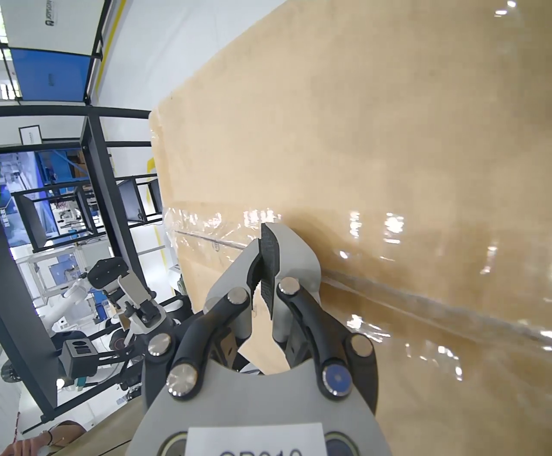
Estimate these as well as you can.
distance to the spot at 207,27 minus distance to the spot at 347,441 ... 1085 millimeters
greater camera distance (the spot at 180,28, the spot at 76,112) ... the spot at 180,28
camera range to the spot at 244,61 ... 110 millimeters
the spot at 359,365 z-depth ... 64 millimeters
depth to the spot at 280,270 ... 92 millimeters
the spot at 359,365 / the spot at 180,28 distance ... 1987 millimeters
